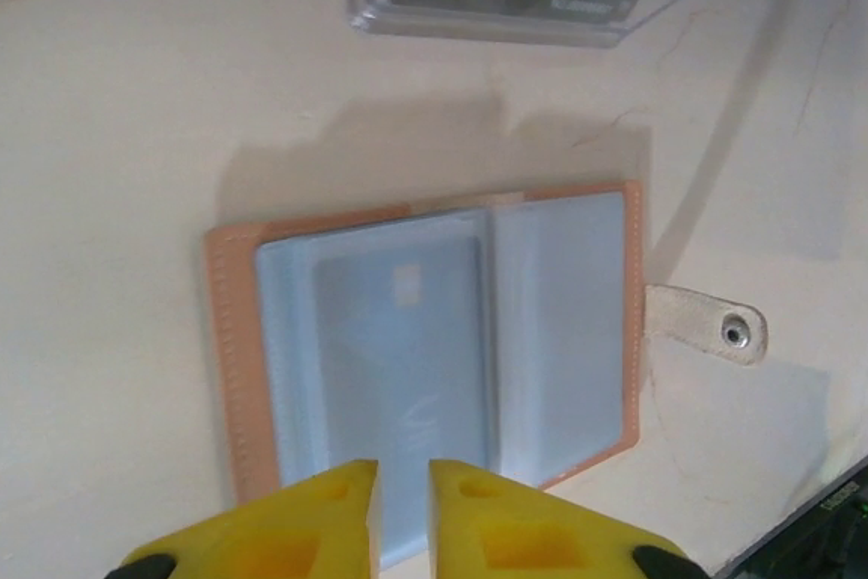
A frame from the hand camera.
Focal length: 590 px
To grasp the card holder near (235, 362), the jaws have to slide left.
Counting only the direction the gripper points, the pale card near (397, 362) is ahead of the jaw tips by 6.4 cm.
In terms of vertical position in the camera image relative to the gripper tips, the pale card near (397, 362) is further up.
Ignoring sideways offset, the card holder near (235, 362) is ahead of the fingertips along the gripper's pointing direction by 5.0 cm.
